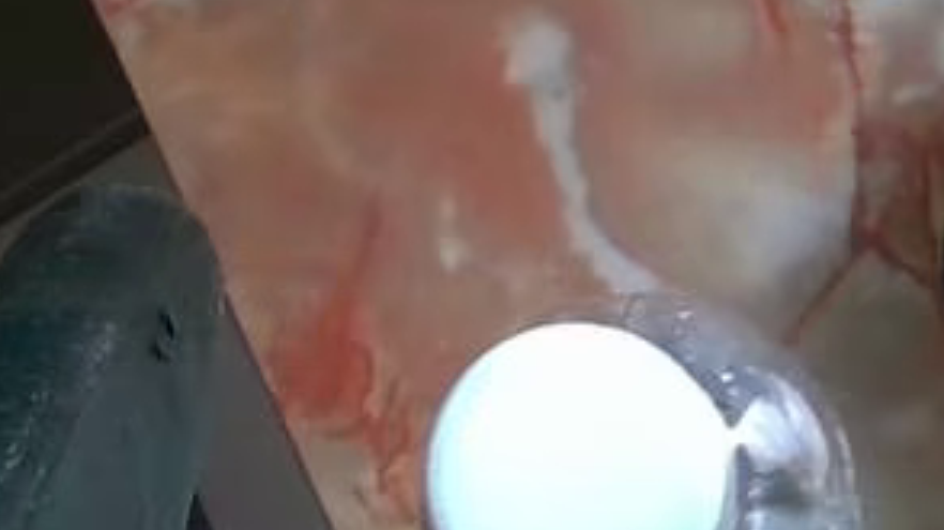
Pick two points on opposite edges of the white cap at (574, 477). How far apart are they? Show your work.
Real size ≈ 2.7 cm
Opposite edges: (428, 477), (730, 477)
Size in pixels = 730 - 428 = 302 px
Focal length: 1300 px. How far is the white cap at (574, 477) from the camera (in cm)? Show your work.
Distance = focal length * real size / size in pixels = 1300 * 2.7 / 302 = 11.6 cm
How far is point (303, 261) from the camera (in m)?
0.286
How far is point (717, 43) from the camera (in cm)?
27.4
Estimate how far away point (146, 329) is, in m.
0.081
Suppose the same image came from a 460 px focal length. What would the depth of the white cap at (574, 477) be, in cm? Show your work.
Distance = focal length * real size / size in pixels = 460 * 2.7 / 302 = 4.1 cm
